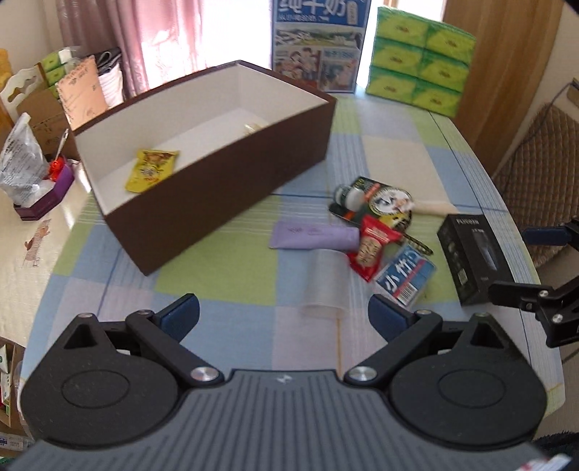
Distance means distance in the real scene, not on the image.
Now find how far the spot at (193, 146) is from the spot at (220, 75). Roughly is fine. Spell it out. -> one hundred fifty-five millimetres
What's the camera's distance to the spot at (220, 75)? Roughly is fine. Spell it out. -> four hundred fifty-one millimetres
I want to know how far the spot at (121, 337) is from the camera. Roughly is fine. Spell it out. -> seventy-nine millimetres
